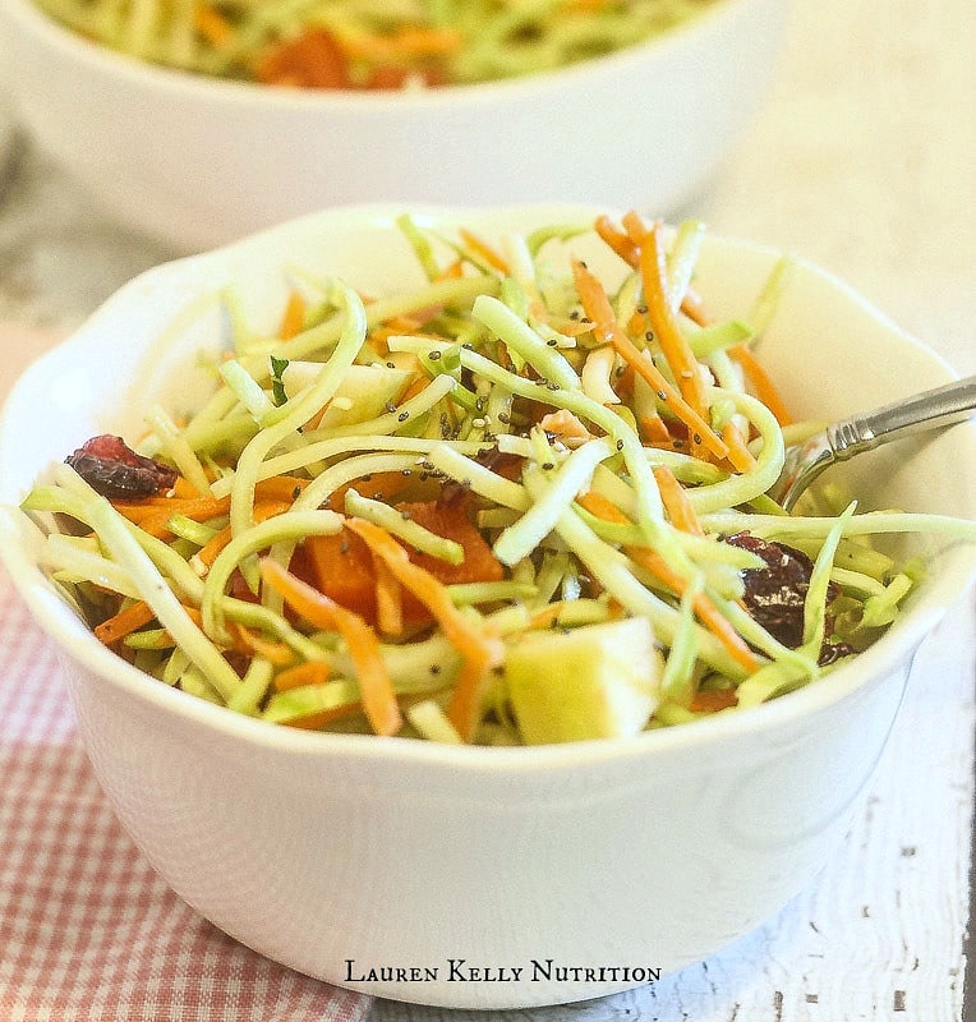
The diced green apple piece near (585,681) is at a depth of 207 mm.
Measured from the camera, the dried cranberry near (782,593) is 233 mm away.
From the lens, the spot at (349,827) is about 210 mm away.
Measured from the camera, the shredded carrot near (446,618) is 216 mm away.
